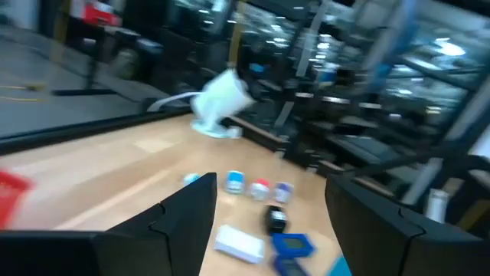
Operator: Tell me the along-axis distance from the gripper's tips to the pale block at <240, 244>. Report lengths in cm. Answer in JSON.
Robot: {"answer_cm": 16.8}
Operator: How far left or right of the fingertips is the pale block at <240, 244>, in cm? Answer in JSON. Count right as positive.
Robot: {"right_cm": -2.1}
